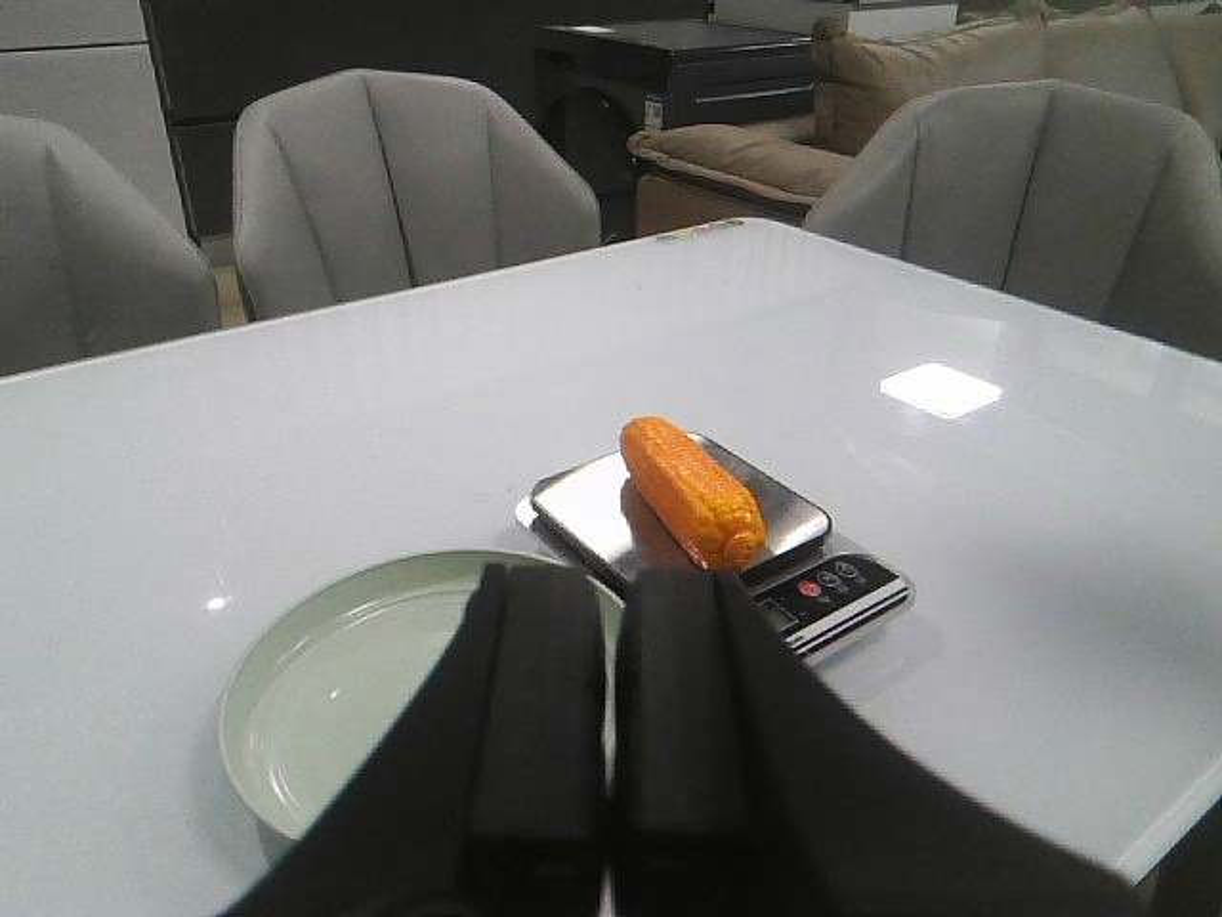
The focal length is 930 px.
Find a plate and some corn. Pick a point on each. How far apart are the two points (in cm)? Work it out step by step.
Plate: at (344, 669), depth ~ 46.6 cm
Corn: at (692, 491), depth ~ 49.5 cm
Gap in the image plane ~ 19.5 cm
Depth gap = 49.5 - 46.6 = 2.9 cm
Total distance = sqrt(gap in the image plane**2 + depth gap**2) = sqrt(19.5**2 + 2.9**2) = 19.7 cm
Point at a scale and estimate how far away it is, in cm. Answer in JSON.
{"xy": [583, 509], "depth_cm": 54.5}
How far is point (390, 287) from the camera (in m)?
1.253
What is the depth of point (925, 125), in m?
1.180
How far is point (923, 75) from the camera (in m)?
2.049
